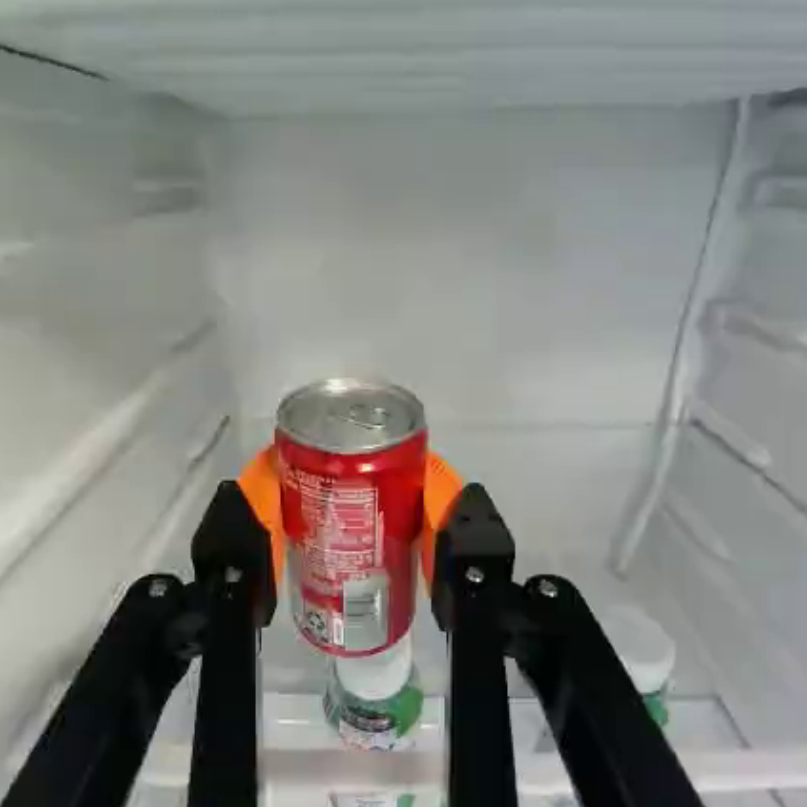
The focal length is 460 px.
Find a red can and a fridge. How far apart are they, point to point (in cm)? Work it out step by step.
Red can: at (350, 435), depth ≈ 15.3 cm
Fridge: at (96, 178), depth ≈ 20.3 cm
Difference across the image ≈ 16.1 cm
Depth difference = 20.3 - 15.3 = 5.0 cm
Total distance = sqrt(difference across the image^2 + depth difference^2) = sqrt(16.1^2 + 5.0^2) = 16.9 cm
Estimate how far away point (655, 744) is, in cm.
8.6
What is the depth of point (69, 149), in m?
0.185
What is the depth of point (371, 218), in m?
0.333
